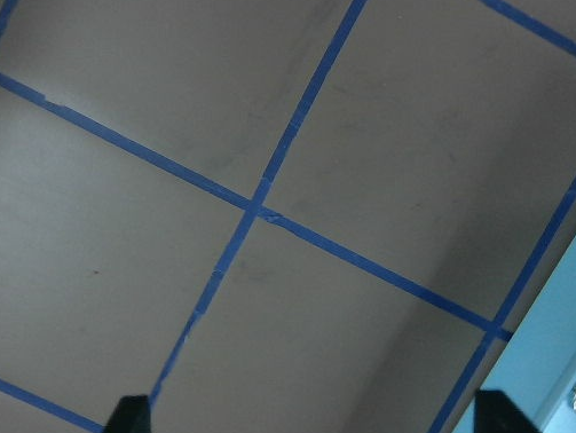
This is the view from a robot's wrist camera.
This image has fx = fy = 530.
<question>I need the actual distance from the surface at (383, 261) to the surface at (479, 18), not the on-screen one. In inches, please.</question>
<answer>8.4 inches.</answer>
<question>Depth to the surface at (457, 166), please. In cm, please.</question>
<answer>44.9 centimeters.</answer>
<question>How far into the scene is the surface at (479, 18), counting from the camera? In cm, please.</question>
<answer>43.0 centimeters.</answer>
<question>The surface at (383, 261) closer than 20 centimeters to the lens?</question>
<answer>No.</answer>
